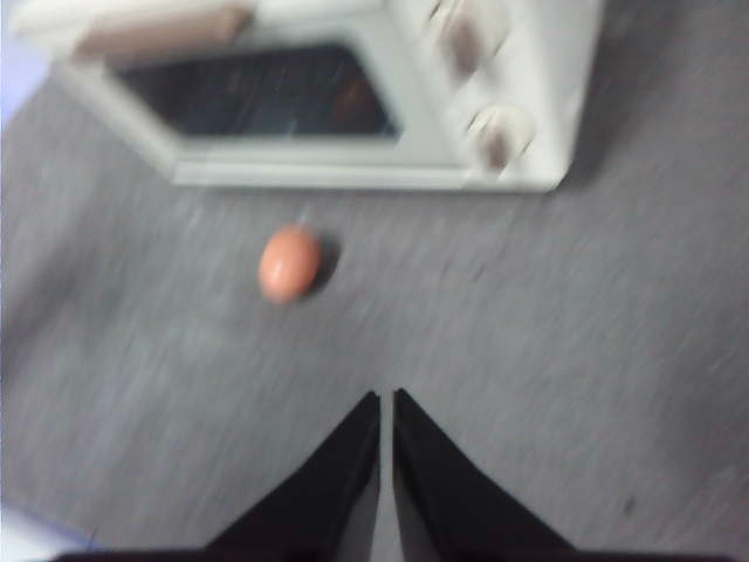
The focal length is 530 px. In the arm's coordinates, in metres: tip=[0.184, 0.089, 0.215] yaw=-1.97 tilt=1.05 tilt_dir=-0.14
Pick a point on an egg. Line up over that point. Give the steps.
Egg: at (287, 265)
Where the gripper would land: (539, 547)
Error right in the image ≈ -0.142 m
Error up in the image ≈ 0.187 m
Image right, in the arm's axes = (cos(yaw), sin(yaw)) = (cos(-1.97), sin(-1.97)) = (-0.389, -0.921)
Image up, in the arm's axes = (-sin(yaw), cos(yaw)) = (0.921, -0.389)
Move = error right × image right + error up × image up = -0.142 × (-0.389, -0.921) + 0.187 × (0.921, -0.389) = (0.227, 0.058) m
New position = tip + move = (0.184, 0.089) + (0.227, 0.058) = (0.411, 0.147) m
Distance to move = √(0.227² + 0.058²) = 0.234 m
Lined up already (within 0.02 m)? 0.234 ≥ 0.02, so no
